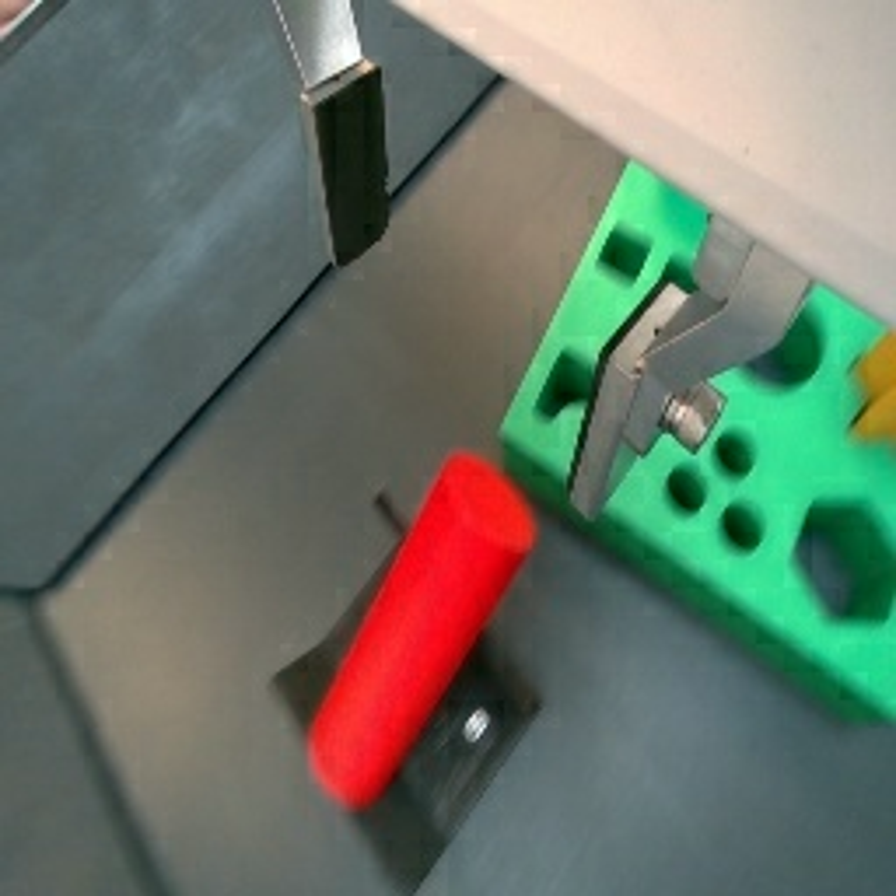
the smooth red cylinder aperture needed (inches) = 2
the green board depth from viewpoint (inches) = 11
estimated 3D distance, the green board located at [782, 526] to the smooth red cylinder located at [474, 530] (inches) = 7
